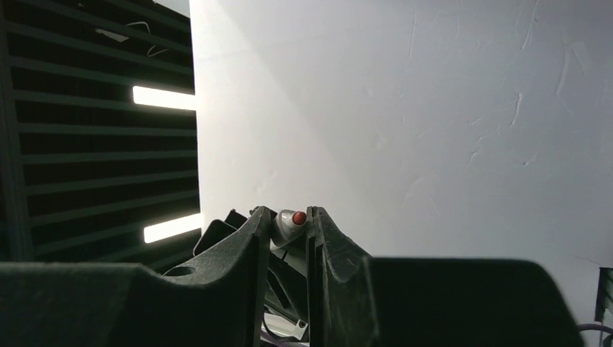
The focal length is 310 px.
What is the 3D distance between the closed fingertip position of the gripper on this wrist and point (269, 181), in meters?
0.67

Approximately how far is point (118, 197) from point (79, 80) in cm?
72.3

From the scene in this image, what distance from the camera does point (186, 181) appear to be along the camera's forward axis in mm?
2423

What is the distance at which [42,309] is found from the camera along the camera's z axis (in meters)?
0.03

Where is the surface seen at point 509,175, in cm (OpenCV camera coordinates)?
(36.1, -0.3, 55.3)

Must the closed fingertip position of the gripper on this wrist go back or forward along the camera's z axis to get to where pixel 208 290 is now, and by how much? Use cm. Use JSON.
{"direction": "back", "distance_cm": 10.4}

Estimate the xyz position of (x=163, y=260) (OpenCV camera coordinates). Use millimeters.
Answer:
(-1069, 627, 2330)

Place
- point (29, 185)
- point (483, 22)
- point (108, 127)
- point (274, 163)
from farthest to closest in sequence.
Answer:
1. point (108, 127)
2. point (29, 185)
3. point (274, 163)
4. point (483, 22)

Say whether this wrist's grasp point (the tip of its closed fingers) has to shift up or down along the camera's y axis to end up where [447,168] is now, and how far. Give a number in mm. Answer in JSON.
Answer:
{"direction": "up", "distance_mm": 32}

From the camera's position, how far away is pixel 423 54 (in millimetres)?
599

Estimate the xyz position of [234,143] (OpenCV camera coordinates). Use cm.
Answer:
(-19.7, -9.0, 85.4)

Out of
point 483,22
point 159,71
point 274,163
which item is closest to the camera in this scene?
point 483,22

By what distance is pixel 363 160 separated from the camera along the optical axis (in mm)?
683

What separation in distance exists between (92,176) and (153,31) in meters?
1.01

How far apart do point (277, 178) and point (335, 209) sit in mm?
173

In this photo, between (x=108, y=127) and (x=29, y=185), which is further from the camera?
(x=108, y=127)

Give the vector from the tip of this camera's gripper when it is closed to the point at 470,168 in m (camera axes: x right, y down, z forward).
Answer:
(0.313, -0.032, 0.433)

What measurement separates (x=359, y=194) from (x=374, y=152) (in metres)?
0.10

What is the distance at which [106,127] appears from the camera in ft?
6.12

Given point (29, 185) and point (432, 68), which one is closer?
point (432, 68)

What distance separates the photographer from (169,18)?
6.903 feet

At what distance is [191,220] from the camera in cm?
249.4

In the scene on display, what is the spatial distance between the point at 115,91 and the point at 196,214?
1.08 metres

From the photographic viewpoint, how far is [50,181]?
1.66m

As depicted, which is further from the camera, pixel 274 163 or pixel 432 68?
pixel 274 163

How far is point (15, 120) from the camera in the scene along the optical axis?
1511 mm

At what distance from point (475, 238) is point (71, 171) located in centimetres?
200.8
